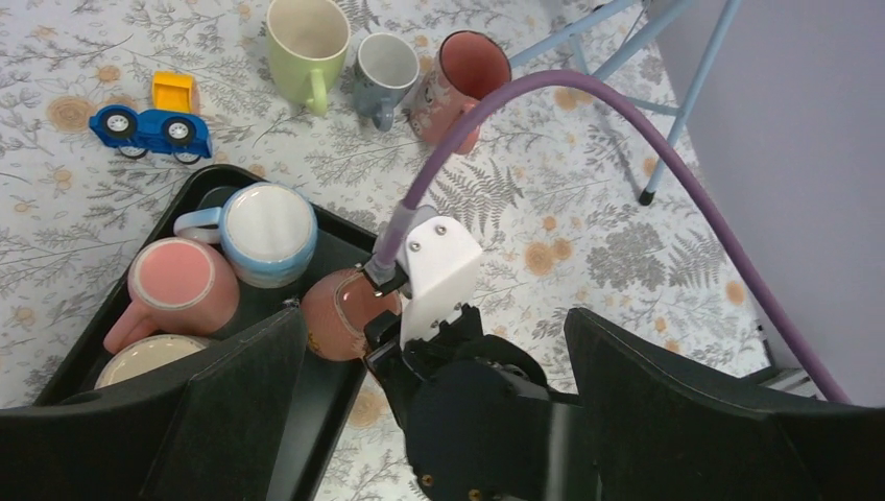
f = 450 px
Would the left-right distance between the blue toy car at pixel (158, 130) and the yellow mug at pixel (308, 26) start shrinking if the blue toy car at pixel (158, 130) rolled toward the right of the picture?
yes
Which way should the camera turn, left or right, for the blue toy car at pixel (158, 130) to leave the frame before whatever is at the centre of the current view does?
right
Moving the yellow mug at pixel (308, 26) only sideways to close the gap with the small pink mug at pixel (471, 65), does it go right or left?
right
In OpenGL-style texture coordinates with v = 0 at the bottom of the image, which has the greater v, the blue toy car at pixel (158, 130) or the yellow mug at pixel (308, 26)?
the yellow mug
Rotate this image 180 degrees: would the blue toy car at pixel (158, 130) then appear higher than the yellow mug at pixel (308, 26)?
yes
